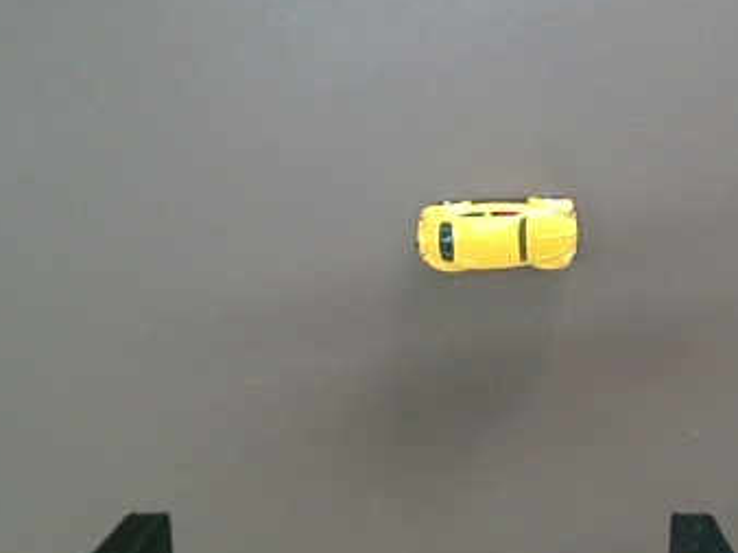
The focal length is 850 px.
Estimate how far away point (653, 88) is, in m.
0.563
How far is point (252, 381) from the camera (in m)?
0.595
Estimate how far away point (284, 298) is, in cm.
58.6
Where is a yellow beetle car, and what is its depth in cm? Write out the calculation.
Position in the image: (463, 234)
Edge pixels: (417, 236), (577, 233)
Span in pixels = √((577 − 417)² + (236 − 233)²) = 160 px
Physical span ≈ 10.4 cm
Distance from the camera = focal length × physical span ÷ span in pixels = 850 × 10.4 ÷ 160 = 55.2 cm
